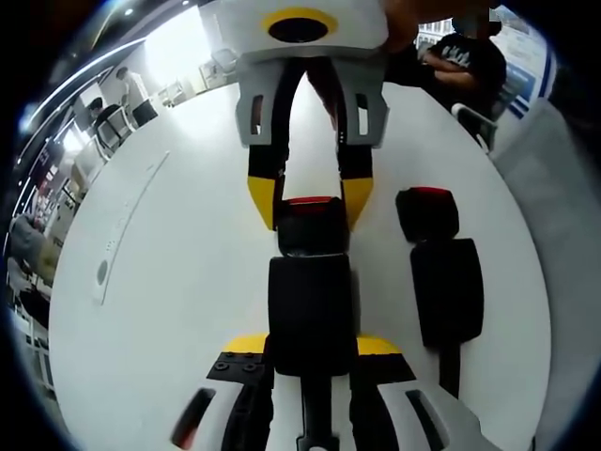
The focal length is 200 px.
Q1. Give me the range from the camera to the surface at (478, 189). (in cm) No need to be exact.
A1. 17 cm

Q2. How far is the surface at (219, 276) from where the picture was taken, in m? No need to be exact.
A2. 0.15 m

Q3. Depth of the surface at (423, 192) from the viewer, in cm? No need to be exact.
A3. 14 cm

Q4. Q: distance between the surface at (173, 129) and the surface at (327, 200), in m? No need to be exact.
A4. 0.46 m

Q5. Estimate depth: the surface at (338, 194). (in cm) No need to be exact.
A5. 18 cm

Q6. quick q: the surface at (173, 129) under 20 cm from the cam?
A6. no

